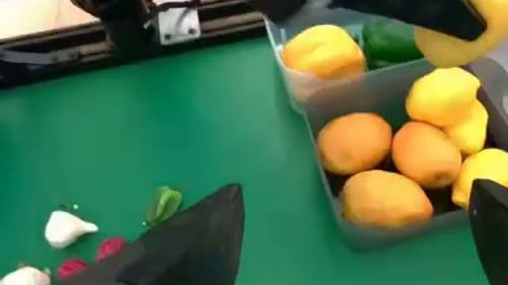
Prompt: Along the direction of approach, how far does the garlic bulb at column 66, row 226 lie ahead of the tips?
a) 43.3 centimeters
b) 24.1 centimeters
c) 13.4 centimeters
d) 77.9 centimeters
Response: b)

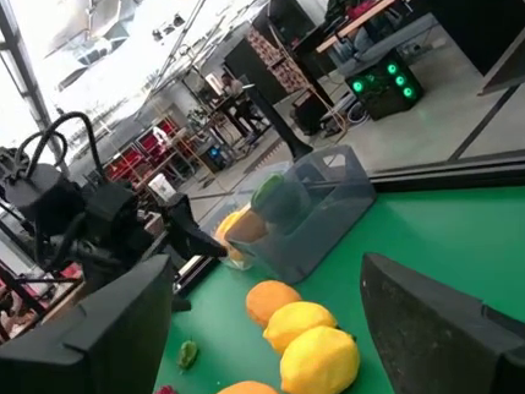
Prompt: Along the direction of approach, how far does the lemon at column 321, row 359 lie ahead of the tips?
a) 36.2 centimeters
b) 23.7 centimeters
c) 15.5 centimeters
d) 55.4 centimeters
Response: c)

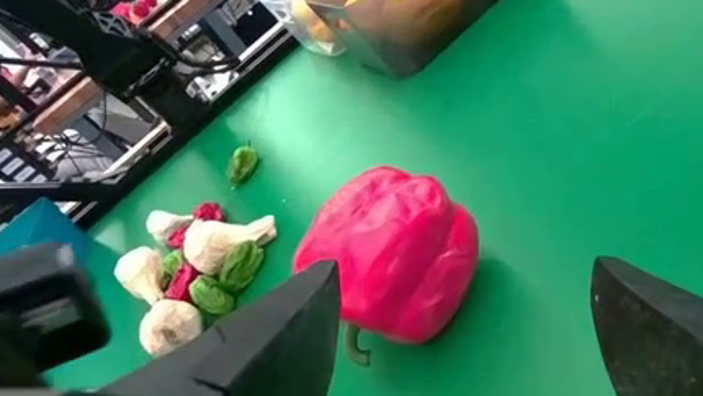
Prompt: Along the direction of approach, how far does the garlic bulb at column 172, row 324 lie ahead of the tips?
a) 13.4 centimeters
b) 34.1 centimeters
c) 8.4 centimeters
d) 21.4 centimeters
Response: d)

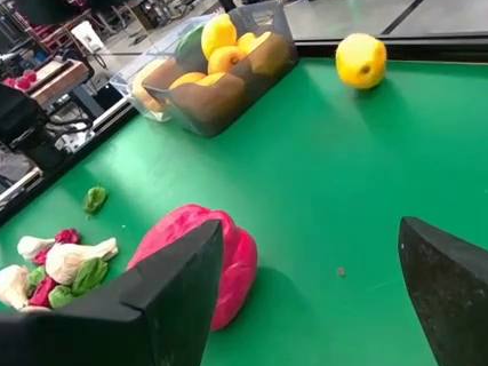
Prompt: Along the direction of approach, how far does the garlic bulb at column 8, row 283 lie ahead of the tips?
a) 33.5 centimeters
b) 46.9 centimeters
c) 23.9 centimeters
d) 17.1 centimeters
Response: c)

